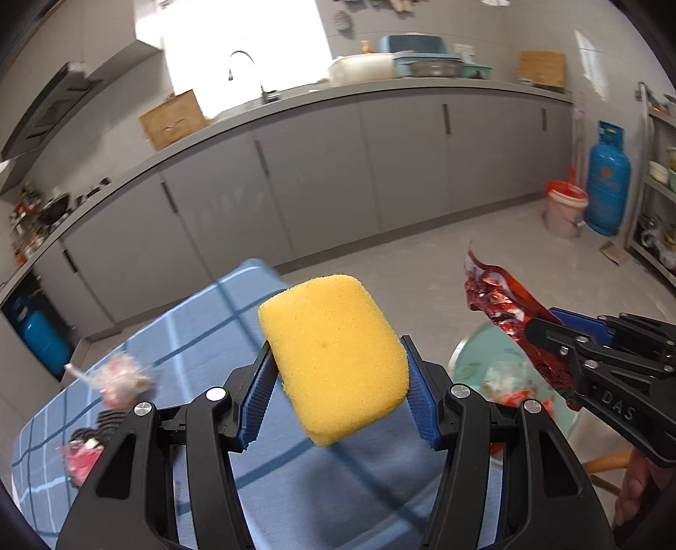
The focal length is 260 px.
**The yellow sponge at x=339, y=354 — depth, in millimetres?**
98 millimetres

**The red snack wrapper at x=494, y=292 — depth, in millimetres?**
152 millimetres

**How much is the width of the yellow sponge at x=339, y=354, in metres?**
0.049 metres

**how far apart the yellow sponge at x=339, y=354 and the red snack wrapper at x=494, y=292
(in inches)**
4.7 inches

